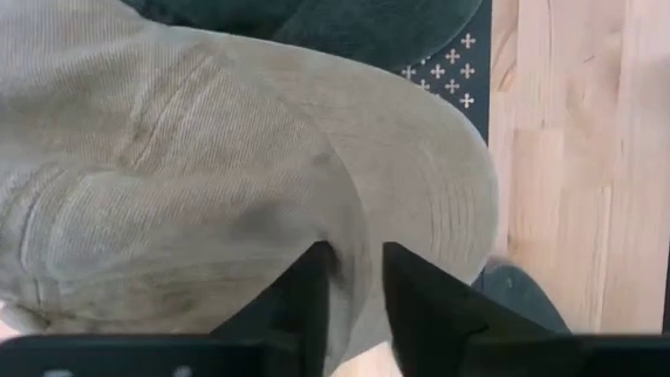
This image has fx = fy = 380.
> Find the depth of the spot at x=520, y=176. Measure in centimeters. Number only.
35.8
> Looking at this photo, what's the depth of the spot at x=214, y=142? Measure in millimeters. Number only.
114
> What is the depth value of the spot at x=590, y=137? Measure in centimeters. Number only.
35.7
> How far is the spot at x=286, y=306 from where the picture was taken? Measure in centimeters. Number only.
6.7
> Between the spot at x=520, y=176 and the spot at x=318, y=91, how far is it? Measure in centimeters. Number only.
29.8
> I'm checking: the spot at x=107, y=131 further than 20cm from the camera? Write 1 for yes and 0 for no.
0
